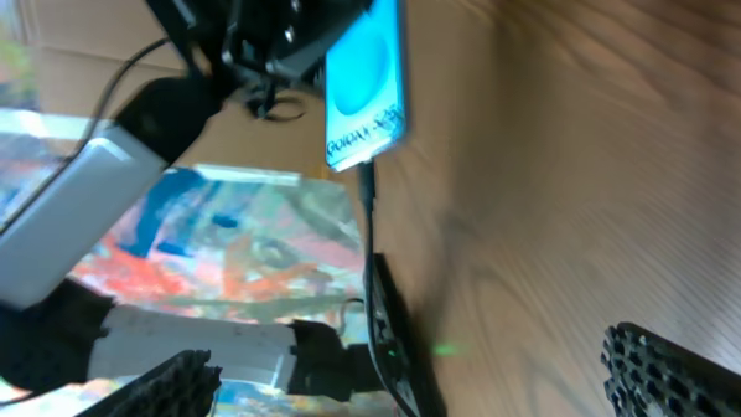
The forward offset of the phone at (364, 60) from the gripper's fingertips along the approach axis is 17 cm.
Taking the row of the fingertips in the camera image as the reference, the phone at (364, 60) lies above it.
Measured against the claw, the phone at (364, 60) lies left.
